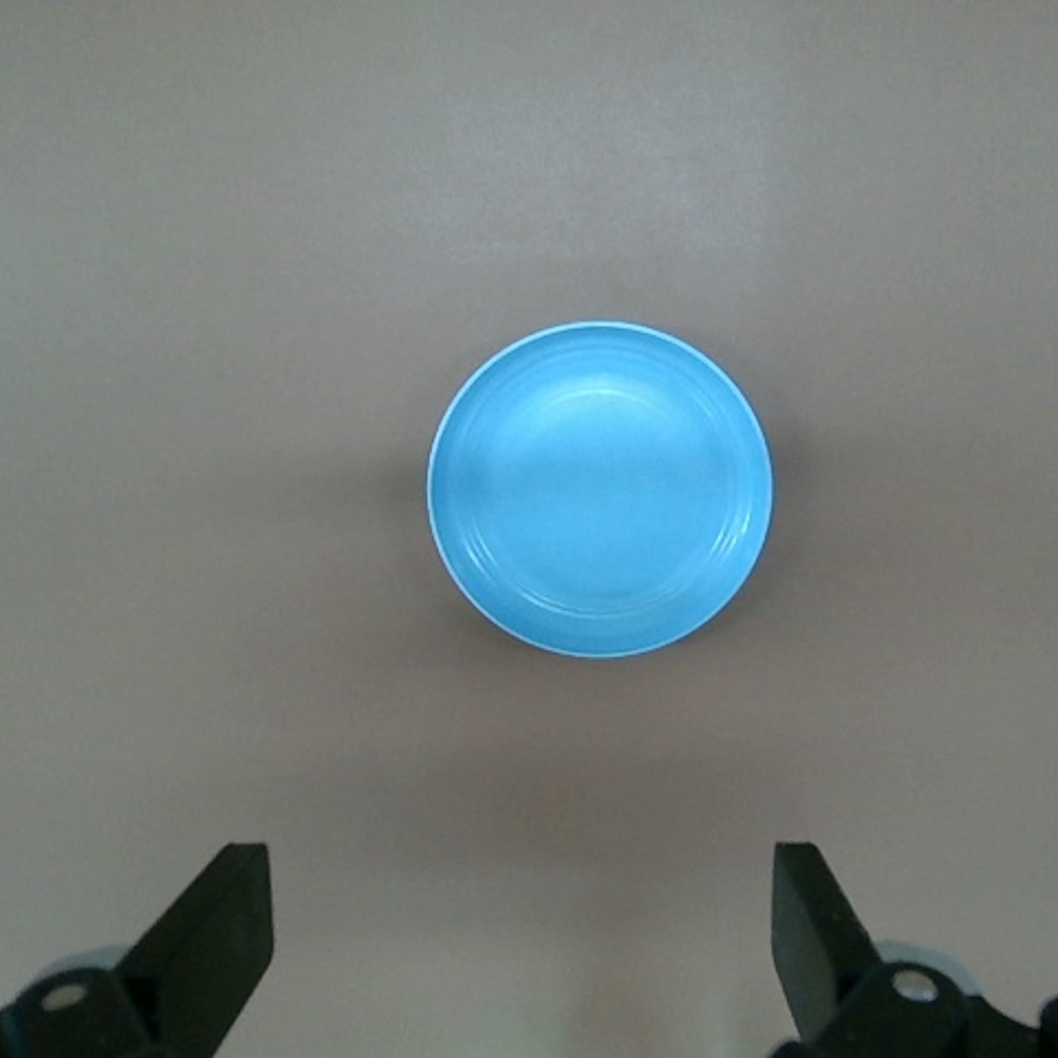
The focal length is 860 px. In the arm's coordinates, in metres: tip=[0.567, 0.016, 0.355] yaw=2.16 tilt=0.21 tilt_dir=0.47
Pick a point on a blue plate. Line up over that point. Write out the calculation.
Blue plate: pixel (602, 468)
Where the gripper would land: (573, 467)
Gap right in the picture ≈ 0.017 m
Gap up in the picture ≈ -0.001 m
Picture right, in the arm's axes = (cos(yaw), sin(yaw)) = (cos(2.16), sin(2.16)) = (-0.556, 0.831)
Picture up, in the arm's axes = (-sin(yaw), cos(yaw)) = (-0.831, -0.556)
Move = gap right · picture right + gap up · picture up = 0.017 · (-0.556, 0.831) + (-0.001) · (-0.831, -0.556) = (-0.009, 0.015) m
New position = tip + move = (0.567, 0.016) + (-0.009, 0.015) = (0.558, 0.031) m
Distance to move = √((-0.009)² + 0.015²) = 0.017 m
Lined up already (within 0.02 m)? 0.017 < 0.02, so yes
